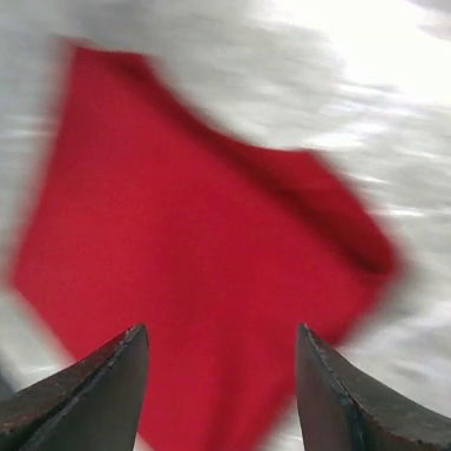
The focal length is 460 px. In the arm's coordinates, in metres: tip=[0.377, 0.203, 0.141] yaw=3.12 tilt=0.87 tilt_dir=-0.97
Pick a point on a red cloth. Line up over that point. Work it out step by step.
Red cloth: pixel (196, 234)
Where the gripper would land: (348, 280)
Gap right in the picture ~ -0.099 m
Gap up in the picture ~ 0.017 m
Picture right, in the arm's axes = (cos(yaw), sin(yaw)) = (cos(3.12), sin(3.12)) = (-1.000, 0.022)
Picture up, in the arm's axes = (-sin(yaw), cos(yaw)) = (-0.022, -1.000)
Move = gap right * picture right + gap up * picture up = -0.099 * (-1.000, 0.022) + 0.017 * (-0.022, -1.000) = (0.099, -0.019) m
New position = tip + move = (0.377, 0.203) + (0.099, -0.019) = (0.476, 0.184) m
Distance to move = sqrt(0.099**2 + (-0.019)**2) = 0.101 m
Lined up already (within 0.02 m)? 0.101 >= 0.02, so no
